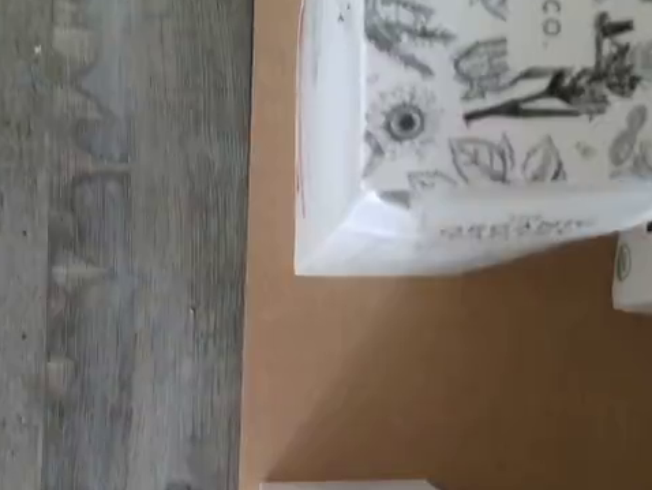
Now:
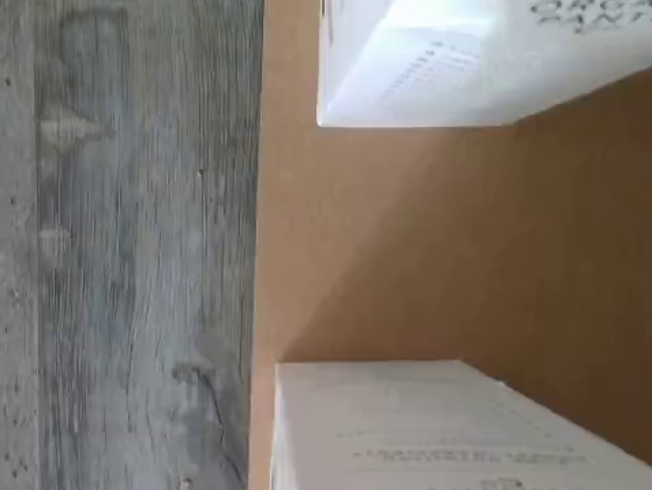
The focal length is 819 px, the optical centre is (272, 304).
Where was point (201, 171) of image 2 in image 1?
[193, 308]
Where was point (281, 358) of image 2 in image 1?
[265, 477]
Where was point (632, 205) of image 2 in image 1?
[565, 342]
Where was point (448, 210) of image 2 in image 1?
[408, 347]
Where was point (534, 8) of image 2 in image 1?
[443, 231]
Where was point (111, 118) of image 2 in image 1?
[114, 262]
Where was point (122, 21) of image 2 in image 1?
[125, 181]
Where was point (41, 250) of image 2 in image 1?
[48, 379]
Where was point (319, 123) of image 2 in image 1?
[297, 273]
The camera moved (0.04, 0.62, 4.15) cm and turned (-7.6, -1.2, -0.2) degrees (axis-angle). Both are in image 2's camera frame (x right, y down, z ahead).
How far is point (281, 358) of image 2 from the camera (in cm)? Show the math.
Match in image 1: (265, 477)
Lens distortion: small
With the camera's turn undone = (265, 477) rotated by (7.6, 1.2, 0.2) degrees = (282, 366)
Shift in y = 366 - 358 = 8 px, too small to triangulate
Estimated depth ≈ 28.7 cm
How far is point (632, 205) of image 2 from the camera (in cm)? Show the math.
Match in image 1: (565, 342)
Lens distortion: small
With the camera's turn undone = (565, 342) rotated by (7.6, 1.2, 0.2) degrees = (585, 234)
Shift in x = 585 - 632 = -47 px
Pixels from centre = 585 - 272 = 313 px
Depth = (focal length * move right - pixels from centre * move ahead) / shift = (819 * 0.04 - 313 * 4.15) / (-47) = (32.76 - 1298.95) / (-47) = -1266.19 / (-47) = 26.9 cm
